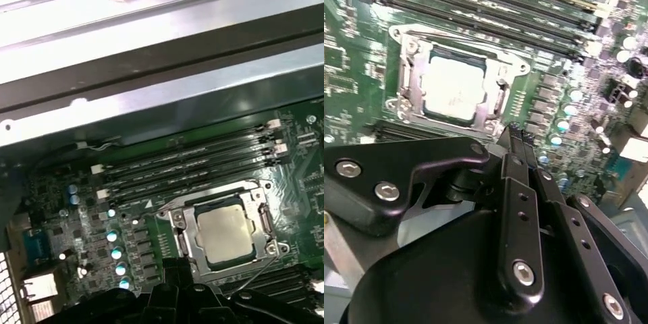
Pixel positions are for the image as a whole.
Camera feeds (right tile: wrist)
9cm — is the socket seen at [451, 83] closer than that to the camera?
no
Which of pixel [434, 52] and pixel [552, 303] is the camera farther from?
pixel [434, 52]
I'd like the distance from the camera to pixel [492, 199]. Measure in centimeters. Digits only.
10.3
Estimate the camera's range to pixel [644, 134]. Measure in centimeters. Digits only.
19.4
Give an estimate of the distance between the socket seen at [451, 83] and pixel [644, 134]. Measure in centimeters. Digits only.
14.8
